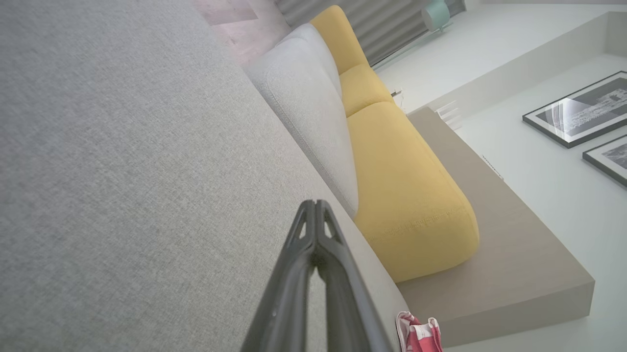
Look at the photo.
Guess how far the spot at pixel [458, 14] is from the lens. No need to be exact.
Around 3.1 meters.

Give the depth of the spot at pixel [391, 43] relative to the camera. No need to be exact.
Around 3.3 meters.

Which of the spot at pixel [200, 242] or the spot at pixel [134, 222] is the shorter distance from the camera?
The spot at pixel [134, 222].

